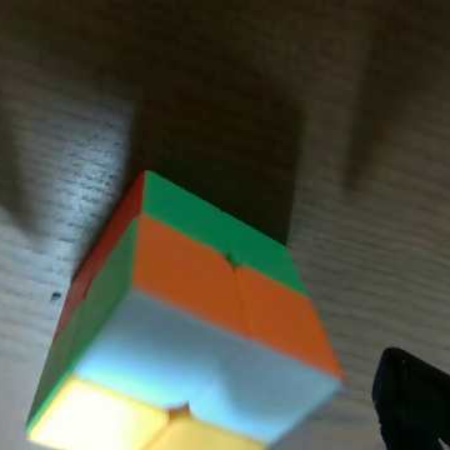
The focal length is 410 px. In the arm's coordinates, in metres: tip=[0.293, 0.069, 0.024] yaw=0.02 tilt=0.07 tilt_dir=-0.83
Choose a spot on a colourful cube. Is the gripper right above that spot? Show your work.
Colourful cube: at (193, 366)
Spot straight below the gripper: (170, 368)
Gap right in the picture: about 0.003 m
Gap up in the picture: about 0.016 m
Picture right, in the arm's axes = (cos(yaw), sin(yaw)) = (cos(0.02), sin(0.02)) = (1.000, 0.020)
Picture up, in the arm's axes = (-sin(yaw), cos(yaw)) = (-0.020, 1.000)
Move = gap right * picture right + gap up * picture up = 0.003 * (1.000, 0.020) + 0.016 * (-0.020, 1.000) = (0.003, 0.016) m
Goal = tip + move = (0.293, 0.069) + (0.003, 0.016) = (0.296, 0.085) m
Distance to move = sqrt(0.003^2 + 0.016^2) = 0.016 m
Lined up (within 0.02 m)? 0.016 < 0.02, so yes
